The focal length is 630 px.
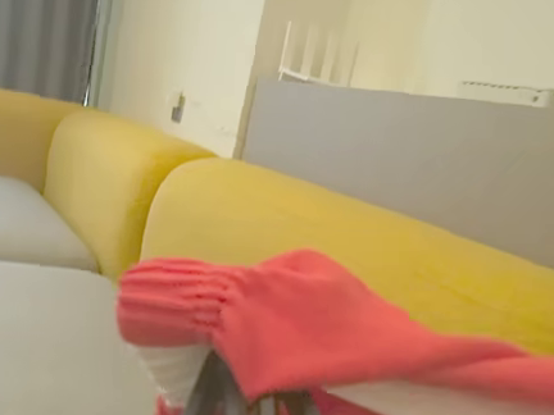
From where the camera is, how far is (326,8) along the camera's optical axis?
190.2 centimetres

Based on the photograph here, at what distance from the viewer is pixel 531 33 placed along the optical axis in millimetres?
1391

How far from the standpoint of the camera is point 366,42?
1870 millimetres

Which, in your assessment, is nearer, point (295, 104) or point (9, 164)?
point (295, 104)

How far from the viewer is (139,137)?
6.053 feet

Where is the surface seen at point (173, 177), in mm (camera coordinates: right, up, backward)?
(-240, 67, -1470)

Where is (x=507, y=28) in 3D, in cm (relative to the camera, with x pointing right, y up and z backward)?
(49.4, 38.0, -144.6)

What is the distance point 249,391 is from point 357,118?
4.411ft

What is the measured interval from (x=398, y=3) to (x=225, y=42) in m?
0.533

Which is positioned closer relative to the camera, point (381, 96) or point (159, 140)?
point (381, 96)

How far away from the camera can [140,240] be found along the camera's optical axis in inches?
62.23

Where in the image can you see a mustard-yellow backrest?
[452, 267]

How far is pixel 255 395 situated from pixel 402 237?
0.787 metres

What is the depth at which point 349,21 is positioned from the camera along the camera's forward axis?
76.51 inches

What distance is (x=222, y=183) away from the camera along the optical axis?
1286 mm

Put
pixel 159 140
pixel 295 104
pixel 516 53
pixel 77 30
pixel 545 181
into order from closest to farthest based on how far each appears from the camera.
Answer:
pixel 545 181, pixel 516 53, pixel 295 104, pixel 159 140, pixel 77 30

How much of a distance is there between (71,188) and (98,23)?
5.234 feet

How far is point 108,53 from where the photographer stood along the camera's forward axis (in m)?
3.186
